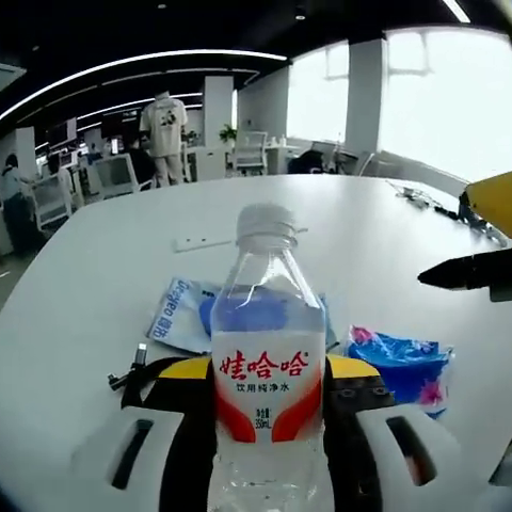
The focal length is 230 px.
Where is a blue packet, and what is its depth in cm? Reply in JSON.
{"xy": [412, 367], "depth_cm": 17.6}
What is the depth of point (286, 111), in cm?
371.8
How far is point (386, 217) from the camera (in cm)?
62.1
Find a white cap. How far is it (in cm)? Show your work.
Location: (265, 218)
Endpoints: (238, 221), (294, 221)
Span in the image = 294 - 238 = 56 px
Physical span ≈ 2.9 cm
Depth = focal length * physical span / span in the image = 230 * 2.9 / 56 = 11.9 cm
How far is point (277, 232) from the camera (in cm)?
10.9
